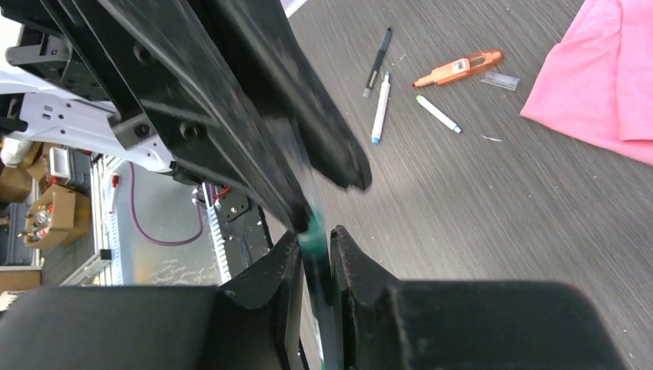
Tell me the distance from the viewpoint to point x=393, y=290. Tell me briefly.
3.5 cm, roughly.
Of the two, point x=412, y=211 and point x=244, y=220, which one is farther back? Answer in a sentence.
It would be point x=244, y=220.
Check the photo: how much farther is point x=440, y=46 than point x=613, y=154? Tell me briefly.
About 12.8 cm.
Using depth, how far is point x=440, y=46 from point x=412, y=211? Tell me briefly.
roughly 24.1 cm
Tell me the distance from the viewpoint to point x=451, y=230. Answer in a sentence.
It's roughly 42.4 cm from the lens.
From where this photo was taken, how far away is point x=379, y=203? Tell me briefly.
Roughly 48.5 cm.
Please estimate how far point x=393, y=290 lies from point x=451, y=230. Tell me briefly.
Roughly 42.2 cm in a straight line.
